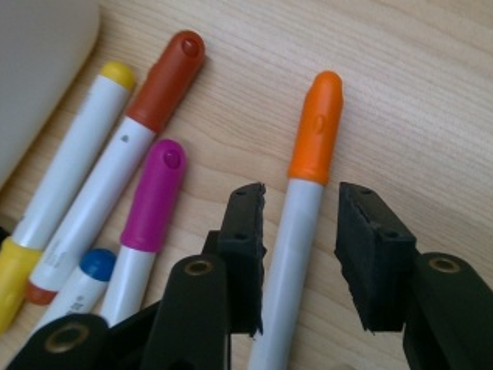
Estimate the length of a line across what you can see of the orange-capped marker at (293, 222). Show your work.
Actual size ~ 1.4 cm
Endpoints: (280, 220), (314, 226)
Size in the image = sqrt((314 - 280)**2 + (226 - 220)**2) = 35 px
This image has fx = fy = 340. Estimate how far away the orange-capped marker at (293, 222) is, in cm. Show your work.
Depth = focal length * actual size / size in the image = 340 * 1.4 / 35 = 13.6 cm
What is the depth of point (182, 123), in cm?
15.6
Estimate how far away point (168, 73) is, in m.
0.144
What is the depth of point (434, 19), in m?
0.150
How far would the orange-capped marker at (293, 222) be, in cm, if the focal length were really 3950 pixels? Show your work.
Depth = focal length * actual size / size in the image = 3950 * 1.4 / 35 = 158.0 cm
